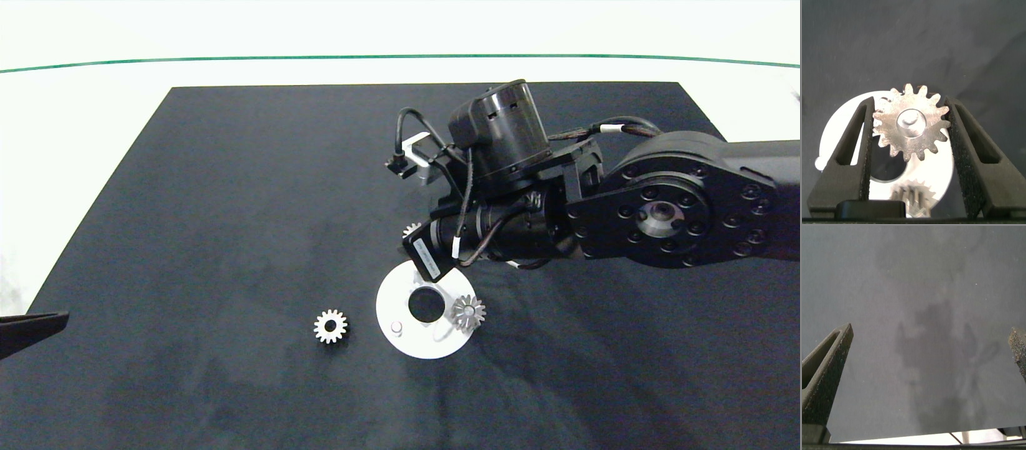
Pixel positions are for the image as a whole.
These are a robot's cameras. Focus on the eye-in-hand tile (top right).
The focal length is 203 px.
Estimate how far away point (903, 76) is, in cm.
20.3
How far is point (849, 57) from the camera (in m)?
0.210
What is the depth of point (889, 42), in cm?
20.3
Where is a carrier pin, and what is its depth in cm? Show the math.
Location: (909, 118)
Opposite edges: (903, 111), (920, 134)
Apparent size = sqrt((920 - 903)**2 + (134 - 111)**2) = 29 px
Real size ~ 1.6 cm
Distance from the camera = focal length * real size / apparent size = 203 * 1.6 / 29 = 11.2 cm
